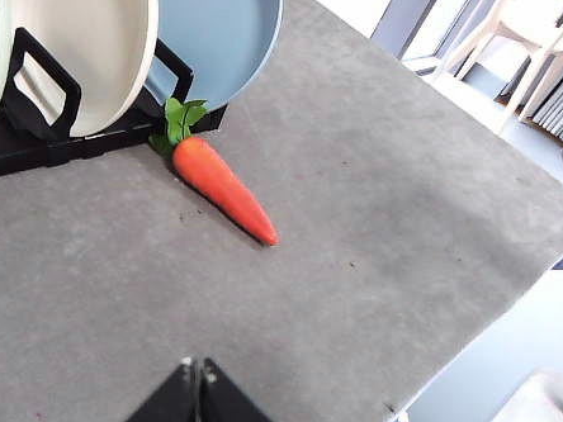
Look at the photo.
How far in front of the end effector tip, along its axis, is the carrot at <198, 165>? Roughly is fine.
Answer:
Looks like 45 centimeters.
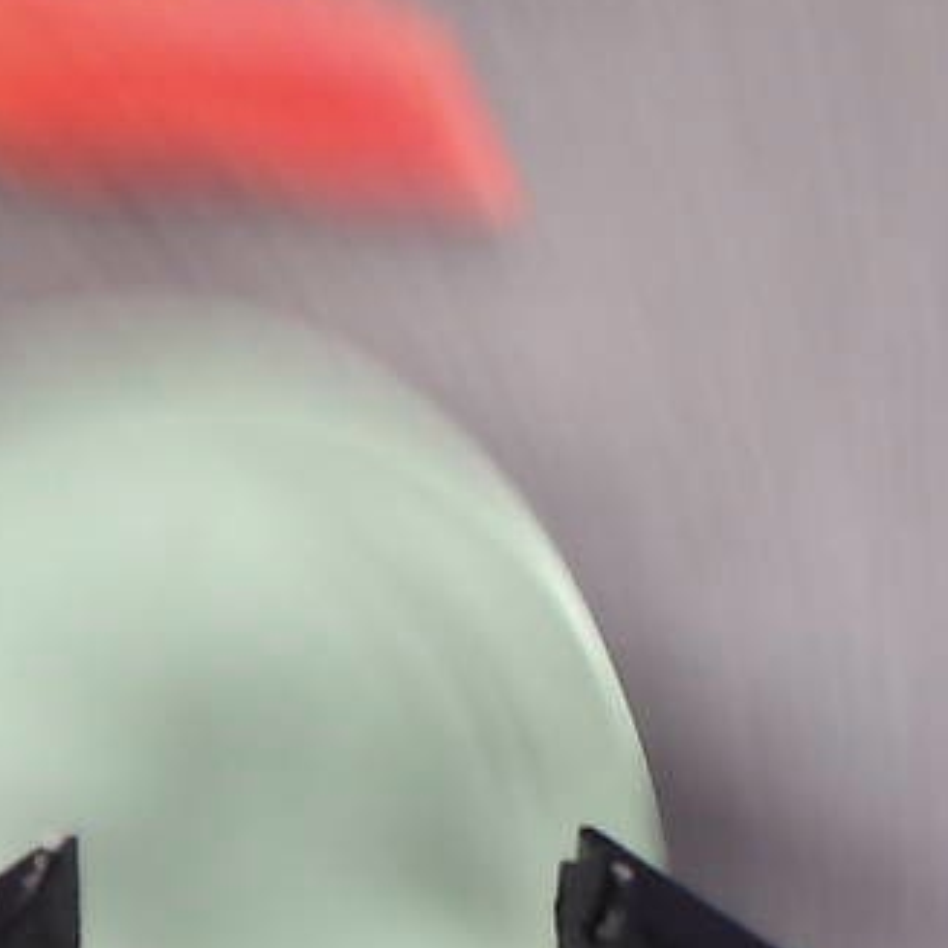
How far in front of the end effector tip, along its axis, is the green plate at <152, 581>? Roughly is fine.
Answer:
Looks like 16 centimeters.
